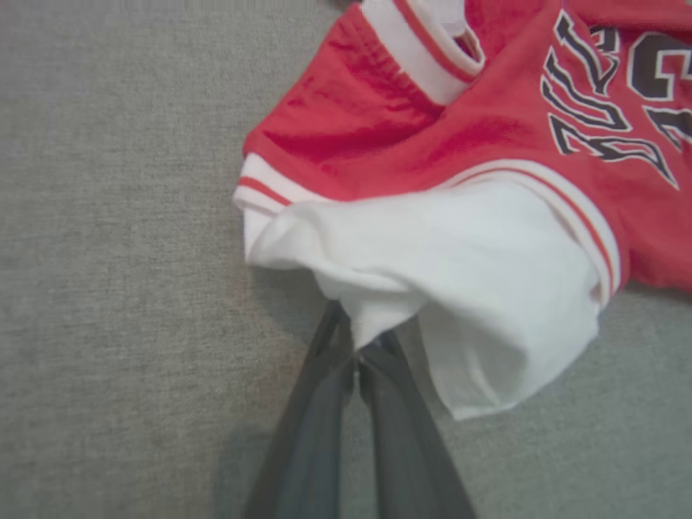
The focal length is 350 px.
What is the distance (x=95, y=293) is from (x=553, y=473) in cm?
14.9

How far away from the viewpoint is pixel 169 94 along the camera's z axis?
0.131m

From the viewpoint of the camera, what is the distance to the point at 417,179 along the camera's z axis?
117mm

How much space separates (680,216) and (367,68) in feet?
0.512

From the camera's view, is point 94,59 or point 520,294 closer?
point 520,294

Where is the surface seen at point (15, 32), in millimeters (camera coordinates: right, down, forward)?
(-128, -88, 131)

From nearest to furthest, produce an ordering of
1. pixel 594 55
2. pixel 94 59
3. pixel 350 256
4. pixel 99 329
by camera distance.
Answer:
pixel 350 256 → pixel 99 329 → pixel 94 59 → pixel 594 55

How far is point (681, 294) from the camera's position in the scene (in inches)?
5.84

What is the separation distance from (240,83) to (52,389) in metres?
0.118

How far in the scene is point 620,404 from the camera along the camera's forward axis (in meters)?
0.124

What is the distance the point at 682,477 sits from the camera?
0.393ft

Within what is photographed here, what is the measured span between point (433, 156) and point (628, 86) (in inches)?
6.26

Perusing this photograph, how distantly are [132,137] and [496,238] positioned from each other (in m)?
0.120

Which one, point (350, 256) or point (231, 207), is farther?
point (231, 207)

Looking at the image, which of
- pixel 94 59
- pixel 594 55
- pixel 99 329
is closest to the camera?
pixel 99 329

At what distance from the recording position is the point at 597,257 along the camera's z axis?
0.100m

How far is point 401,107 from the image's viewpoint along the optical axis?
12.0 centimetres

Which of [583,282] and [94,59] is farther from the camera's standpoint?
[94,59]

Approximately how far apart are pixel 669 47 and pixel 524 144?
0.502 feet

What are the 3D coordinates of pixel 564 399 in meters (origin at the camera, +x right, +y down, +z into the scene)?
(0.075, 0.049, 0.120)

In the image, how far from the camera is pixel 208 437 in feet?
0.315

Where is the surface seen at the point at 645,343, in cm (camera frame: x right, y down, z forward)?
(11.9, 3.4, 13.5)

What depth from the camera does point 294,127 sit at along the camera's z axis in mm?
105
